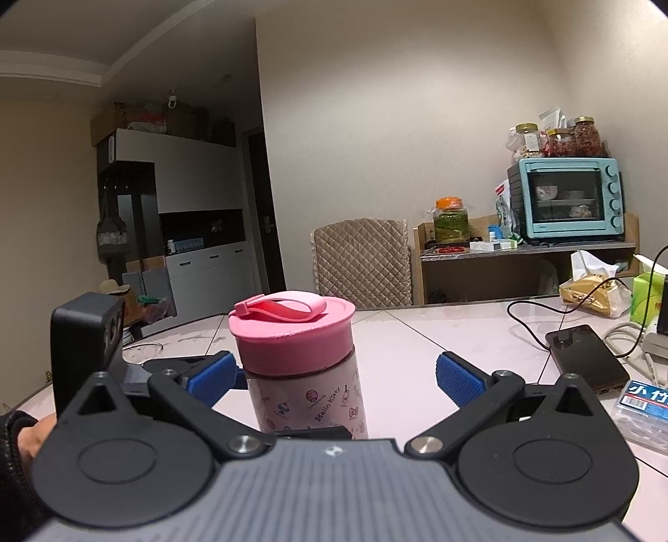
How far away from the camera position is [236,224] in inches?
122.55

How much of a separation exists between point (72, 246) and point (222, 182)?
1575mm

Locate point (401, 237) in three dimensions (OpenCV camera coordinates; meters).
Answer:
(0.267, -0.177, 1.226)

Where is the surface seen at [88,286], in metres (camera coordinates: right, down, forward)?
(-1.838, 0.039, 1.777)

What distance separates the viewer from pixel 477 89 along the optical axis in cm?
107.0

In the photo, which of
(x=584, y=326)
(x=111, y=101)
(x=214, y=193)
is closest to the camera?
(x=584, y=326)

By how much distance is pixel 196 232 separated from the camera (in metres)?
2.720

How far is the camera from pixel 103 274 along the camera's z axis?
75.61 inches

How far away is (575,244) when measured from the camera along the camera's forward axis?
2.674 feet

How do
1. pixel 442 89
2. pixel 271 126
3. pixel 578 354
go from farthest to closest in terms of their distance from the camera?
pixel 271 126, pixel 442 89, pixel 578 354

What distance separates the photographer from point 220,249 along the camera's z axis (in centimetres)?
277.6

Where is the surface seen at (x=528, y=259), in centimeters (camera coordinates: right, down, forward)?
(76.9, -8.7, 106.1)

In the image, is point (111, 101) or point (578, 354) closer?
point (578, 354)

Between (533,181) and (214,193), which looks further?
(214,193)

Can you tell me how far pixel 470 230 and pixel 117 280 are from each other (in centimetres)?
251.3

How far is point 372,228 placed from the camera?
4.141 feet

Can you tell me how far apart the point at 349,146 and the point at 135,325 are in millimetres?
1864

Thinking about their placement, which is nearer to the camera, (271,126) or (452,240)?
(452,240)

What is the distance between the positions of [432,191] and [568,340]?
3.409ft

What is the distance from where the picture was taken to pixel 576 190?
0.824 meters

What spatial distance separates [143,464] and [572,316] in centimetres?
57.7

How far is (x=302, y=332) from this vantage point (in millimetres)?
175

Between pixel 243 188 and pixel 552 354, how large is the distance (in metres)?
3.217
